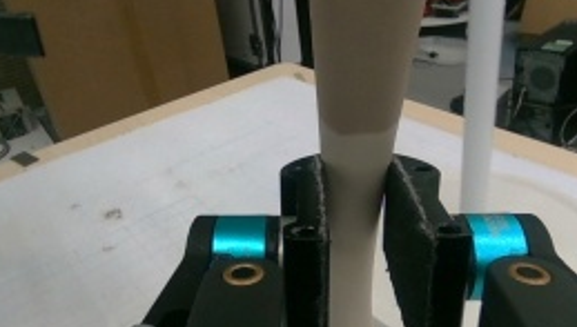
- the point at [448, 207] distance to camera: 396 mm
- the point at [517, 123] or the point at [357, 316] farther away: the point at [517, 123]
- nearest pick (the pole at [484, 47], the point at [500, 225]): the point at [500, 225]
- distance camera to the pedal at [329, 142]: not in the image
